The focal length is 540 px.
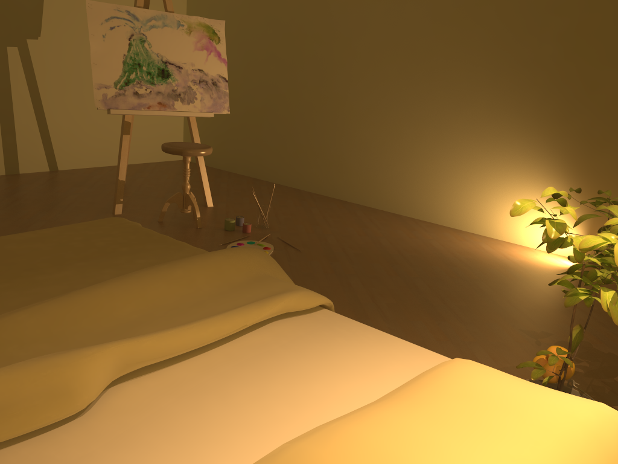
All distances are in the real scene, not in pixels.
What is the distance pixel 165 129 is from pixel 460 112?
3.32 metres

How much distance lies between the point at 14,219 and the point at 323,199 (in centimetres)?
255

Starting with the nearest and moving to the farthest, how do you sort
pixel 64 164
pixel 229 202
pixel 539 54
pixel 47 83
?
pixel 539 54 → pixel 229 202 → pixel 47 83 → pixel 64 164

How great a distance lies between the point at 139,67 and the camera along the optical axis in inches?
151

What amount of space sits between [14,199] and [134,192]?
911 millimetres

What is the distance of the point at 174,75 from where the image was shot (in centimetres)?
399

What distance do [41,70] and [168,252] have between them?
3.68m

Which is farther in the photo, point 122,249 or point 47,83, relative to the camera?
point 47,83

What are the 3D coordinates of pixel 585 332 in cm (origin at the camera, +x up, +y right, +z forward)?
(-50, 138, 266)

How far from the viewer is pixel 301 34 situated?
4.98 meters

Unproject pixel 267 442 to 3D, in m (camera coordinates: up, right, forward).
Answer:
(-0.42, -0.08, 1.08)

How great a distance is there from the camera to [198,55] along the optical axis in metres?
4.10

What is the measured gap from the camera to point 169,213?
159 inches

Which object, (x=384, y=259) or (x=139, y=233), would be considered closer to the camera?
(x=139, y=233)

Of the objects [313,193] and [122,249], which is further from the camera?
[313,193]

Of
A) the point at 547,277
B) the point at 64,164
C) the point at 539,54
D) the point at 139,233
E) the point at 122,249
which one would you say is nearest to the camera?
the point at 122,249

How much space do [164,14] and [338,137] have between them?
1817 mm

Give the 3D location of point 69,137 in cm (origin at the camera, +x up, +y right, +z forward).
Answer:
(90, -230, 512)

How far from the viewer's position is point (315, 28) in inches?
192

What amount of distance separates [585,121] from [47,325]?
3622 millimetres

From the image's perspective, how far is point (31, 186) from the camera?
441 cm

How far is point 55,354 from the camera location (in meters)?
1.08

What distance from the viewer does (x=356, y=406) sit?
1226mm
